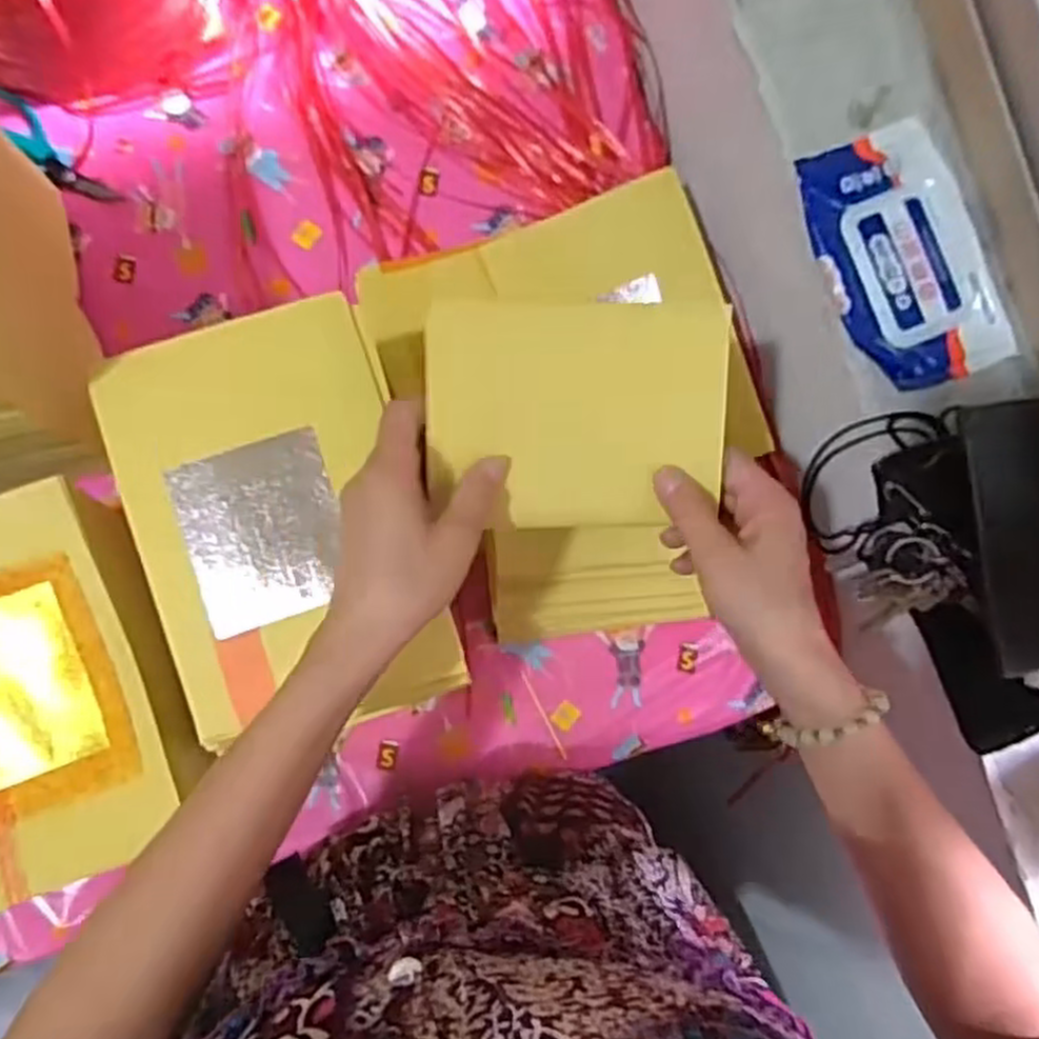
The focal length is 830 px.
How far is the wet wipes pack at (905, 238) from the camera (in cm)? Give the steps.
Endpoints: (855, 139), (948, 382)
Real span ≈ 16.9 cm
Apparent span = √((948 - 855)² + (382 - 139)²) = 260 px
Depth = focal length × real span / apparent span = 830 × 16.9 / 260 = 53.9 cm
